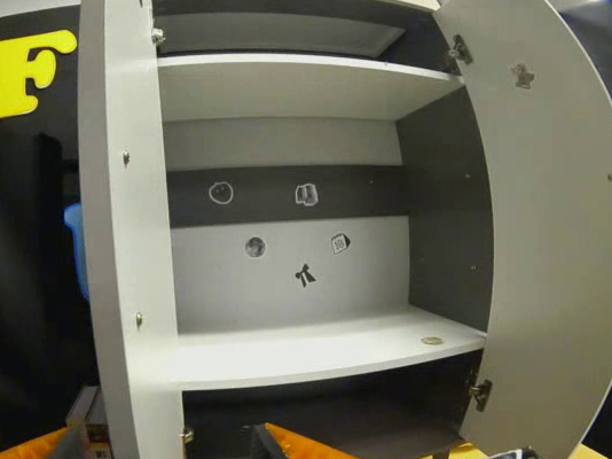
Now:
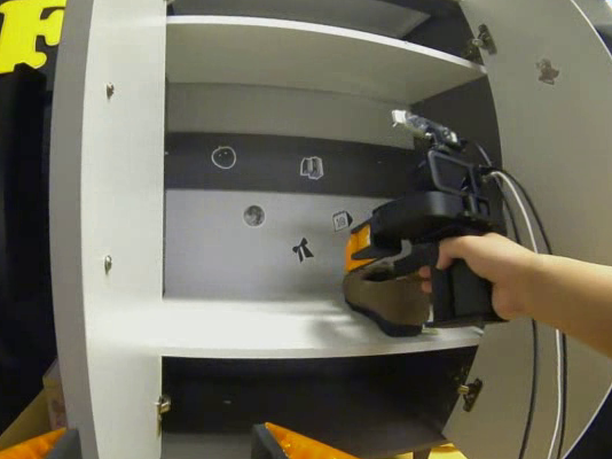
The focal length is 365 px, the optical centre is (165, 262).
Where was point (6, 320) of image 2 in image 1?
[20, 363]
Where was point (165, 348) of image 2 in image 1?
[185, 382]
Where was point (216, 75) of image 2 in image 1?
[205, 111]
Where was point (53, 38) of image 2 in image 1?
[42, 81]
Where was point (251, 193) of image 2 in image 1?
[250, 225]
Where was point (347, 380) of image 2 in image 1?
[359, 394]
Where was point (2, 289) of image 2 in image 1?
[14, 333]
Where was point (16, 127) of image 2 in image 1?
[12, 173]
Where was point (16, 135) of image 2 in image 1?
[14, 181]
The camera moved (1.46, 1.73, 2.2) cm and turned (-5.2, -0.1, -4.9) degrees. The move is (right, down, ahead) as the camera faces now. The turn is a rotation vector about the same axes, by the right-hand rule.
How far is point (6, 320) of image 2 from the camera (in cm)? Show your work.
Match in image 1: (20, 363)
Lens distortion: too large to triangulate
Estimated depth: about 92.3 cm
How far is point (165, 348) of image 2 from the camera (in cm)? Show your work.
Match in image 1: (185, 382)
Lens distortion: too large to triangulate
Estimated depth: about 42.9 cm
